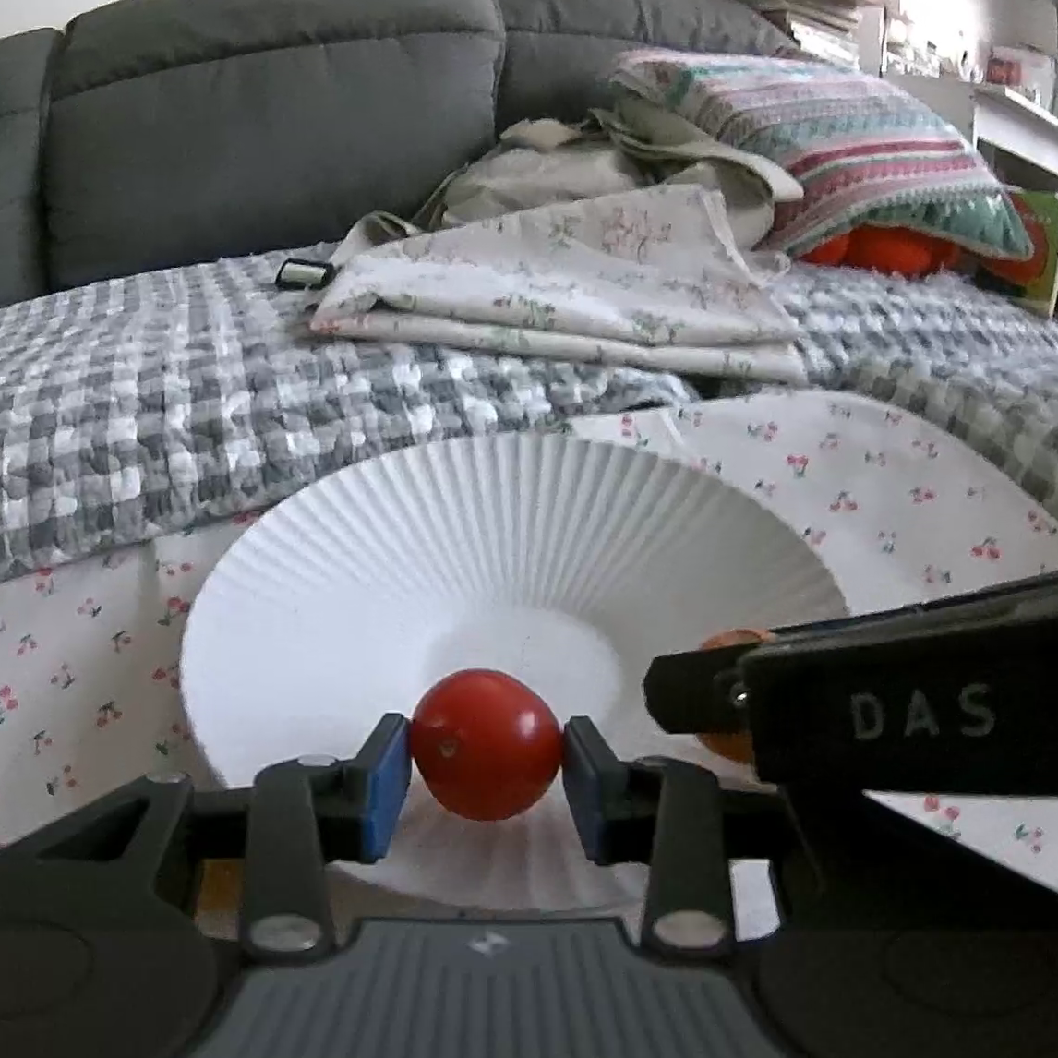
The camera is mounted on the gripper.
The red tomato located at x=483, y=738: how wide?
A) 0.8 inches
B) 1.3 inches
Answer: B
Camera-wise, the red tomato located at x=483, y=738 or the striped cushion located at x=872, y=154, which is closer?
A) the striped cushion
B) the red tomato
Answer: B
